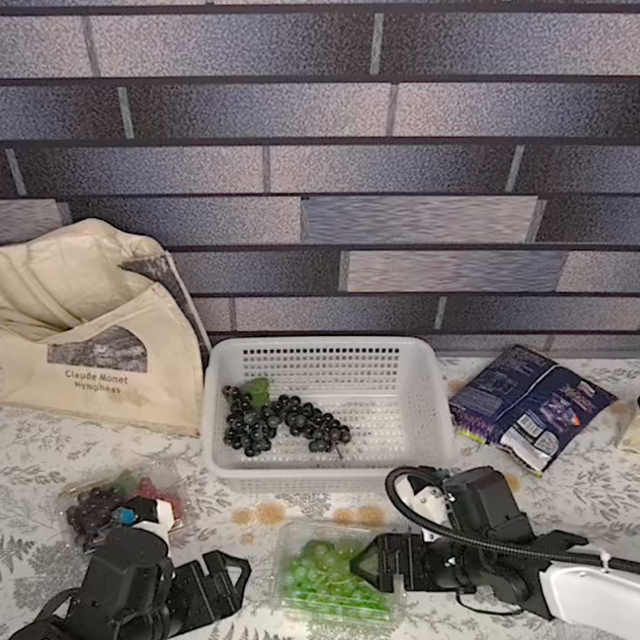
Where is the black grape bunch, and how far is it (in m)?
(252, 414), 1.047 m
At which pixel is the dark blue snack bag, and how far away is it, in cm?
(539, 410), 110.6 cm
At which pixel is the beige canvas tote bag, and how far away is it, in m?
(119, 343), 1.083 m
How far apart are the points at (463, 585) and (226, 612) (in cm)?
26.7
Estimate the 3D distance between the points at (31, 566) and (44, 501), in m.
0.106
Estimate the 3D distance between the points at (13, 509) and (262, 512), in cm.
36.8
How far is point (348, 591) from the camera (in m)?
0.895
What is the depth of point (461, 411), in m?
1.122
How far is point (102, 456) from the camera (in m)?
1.104
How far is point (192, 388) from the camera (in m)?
1.095
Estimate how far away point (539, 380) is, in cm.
113.9
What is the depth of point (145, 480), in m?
1.010
